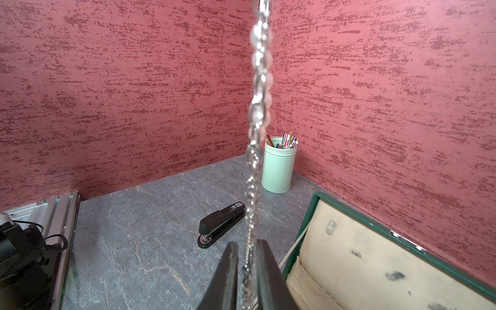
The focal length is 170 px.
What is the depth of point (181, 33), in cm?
57.8
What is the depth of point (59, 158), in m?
0.512
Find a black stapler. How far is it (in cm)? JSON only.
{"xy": [221, 224], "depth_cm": 43.4}
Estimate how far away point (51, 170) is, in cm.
51.1
